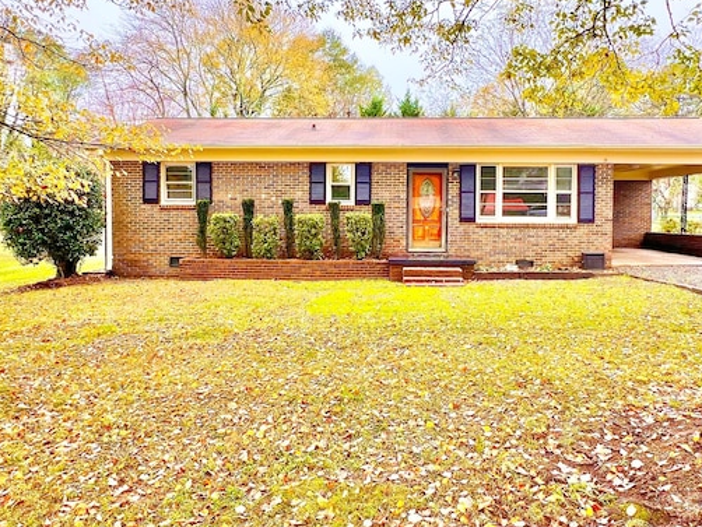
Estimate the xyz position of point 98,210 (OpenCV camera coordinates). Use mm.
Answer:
(-5618, -1216, 10999)

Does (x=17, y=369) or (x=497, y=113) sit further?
(x=497, y=113)

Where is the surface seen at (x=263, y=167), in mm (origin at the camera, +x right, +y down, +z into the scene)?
(-2066, -2329, 11439)

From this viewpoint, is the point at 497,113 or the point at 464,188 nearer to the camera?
the point at 464,188

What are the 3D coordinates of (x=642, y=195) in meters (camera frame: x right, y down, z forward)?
(9.62, -2.26, 14.96)

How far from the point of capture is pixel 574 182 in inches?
428

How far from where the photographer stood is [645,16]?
523 centimetres

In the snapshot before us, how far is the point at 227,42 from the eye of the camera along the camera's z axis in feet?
74.1

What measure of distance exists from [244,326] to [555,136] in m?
9.02

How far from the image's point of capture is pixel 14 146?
11924mm

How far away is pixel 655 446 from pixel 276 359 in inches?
135

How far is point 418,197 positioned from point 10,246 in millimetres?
8964

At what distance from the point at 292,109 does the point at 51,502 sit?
23108 mm

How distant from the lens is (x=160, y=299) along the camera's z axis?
335 inches

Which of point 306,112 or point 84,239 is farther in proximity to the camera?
point 306,112

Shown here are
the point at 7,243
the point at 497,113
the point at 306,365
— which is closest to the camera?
the point at 306,365

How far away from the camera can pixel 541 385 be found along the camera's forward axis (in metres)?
4.08

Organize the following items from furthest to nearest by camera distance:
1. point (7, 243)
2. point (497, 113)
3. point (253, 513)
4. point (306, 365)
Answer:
point (497, 113)
point (7, 243)
point (306, 365)
point (253, 513)

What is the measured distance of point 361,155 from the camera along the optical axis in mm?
11044

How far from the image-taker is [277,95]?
2401 cm

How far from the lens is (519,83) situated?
6.17m

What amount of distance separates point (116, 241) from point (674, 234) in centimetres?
1556

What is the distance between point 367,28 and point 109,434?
511 centimetres
